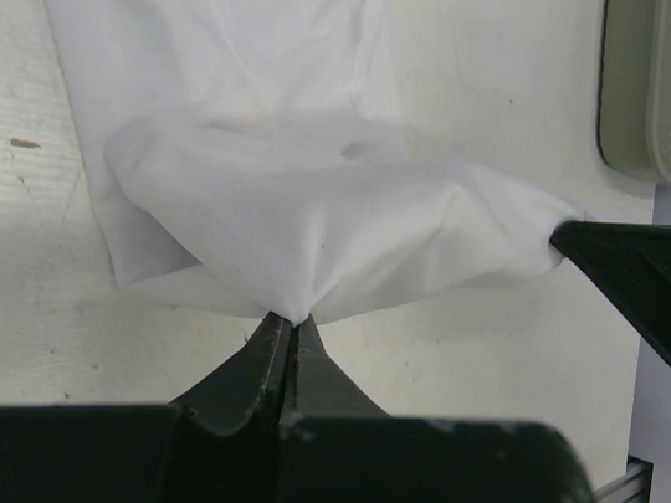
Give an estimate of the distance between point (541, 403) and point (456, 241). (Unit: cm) 40.2 cm.
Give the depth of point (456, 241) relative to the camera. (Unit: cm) 20.2 cm.
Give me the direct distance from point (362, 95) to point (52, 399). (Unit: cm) 26.9 cm.
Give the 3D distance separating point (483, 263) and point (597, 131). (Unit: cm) 42.1 cm.
